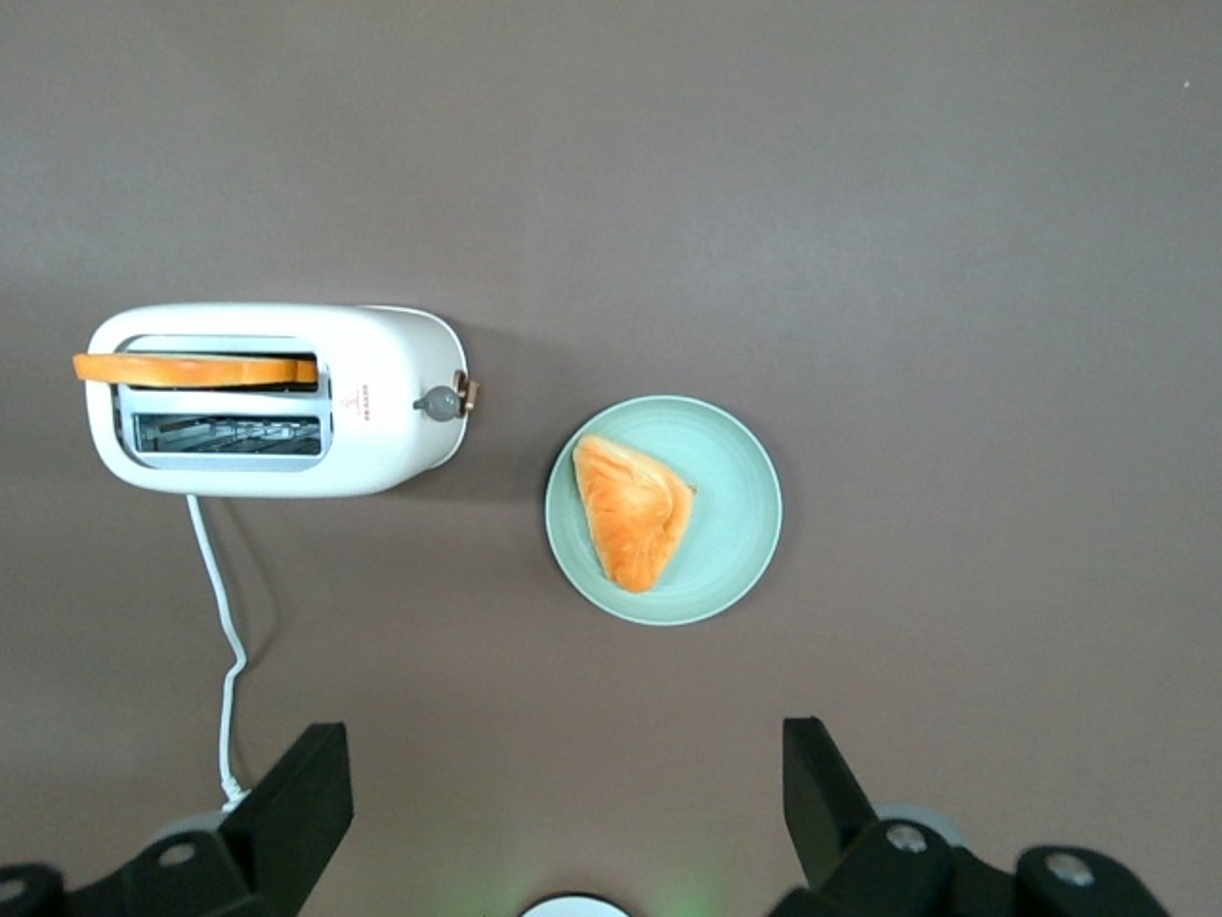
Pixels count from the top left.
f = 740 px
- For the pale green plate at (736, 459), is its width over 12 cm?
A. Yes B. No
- A. Yes
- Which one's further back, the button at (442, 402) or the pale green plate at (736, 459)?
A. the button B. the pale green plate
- B. the pale green plate
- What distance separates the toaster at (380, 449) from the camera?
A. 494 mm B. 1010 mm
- A. 494 mm
